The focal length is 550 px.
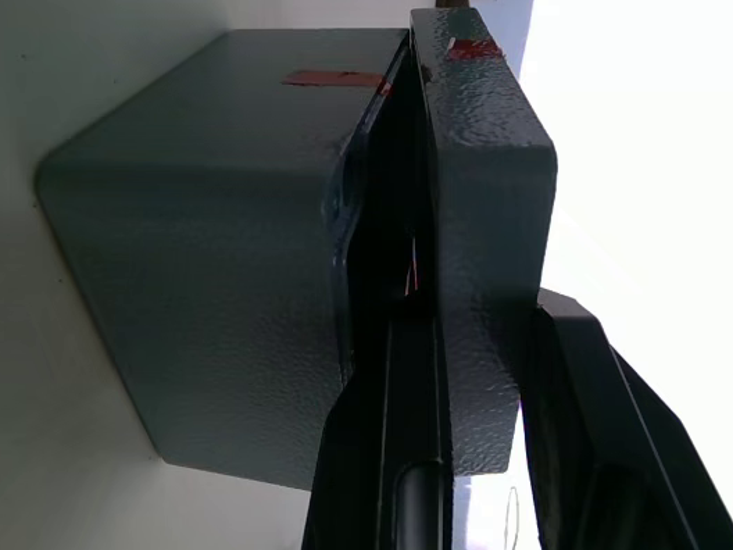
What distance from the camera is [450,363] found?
0.09 metres

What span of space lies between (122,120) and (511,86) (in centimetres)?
6.3

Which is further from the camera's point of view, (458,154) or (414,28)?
(414,28)

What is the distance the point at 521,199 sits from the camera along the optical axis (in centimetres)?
6.9

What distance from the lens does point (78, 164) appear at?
0.240ft

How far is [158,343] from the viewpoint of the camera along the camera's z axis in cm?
8.8

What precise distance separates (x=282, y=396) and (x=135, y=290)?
2.9 cm

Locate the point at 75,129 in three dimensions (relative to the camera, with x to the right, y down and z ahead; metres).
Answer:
(-0.043, -0.021, 0.080)

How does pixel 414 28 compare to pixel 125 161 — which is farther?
pixel 414 28

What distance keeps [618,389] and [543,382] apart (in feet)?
0.04

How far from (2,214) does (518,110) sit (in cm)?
7.2

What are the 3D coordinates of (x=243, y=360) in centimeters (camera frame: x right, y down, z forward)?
(-1.9, 1.4, 8.7)

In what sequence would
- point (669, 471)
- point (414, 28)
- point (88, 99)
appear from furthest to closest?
point (414, 28) > point (88, 99) > point (669, 471)

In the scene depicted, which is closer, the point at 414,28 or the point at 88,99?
the point at 88,99

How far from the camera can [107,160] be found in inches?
2.87

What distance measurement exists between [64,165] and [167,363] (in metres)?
0.04

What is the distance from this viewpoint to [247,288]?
77mm

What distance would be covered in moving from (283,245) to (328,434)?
2.4 centimetres

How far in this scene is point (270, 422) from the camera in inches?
3.79

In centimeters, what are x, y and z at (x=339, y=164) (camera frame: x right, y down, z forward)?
(-0.4, -1.5, 7.3)

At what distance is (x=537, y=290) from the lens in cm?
7.7

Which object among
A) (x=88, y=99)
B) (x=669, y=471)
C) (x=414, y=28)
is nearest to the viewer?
(x=669, y=471)

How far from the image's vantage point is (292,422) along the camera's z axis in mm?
95
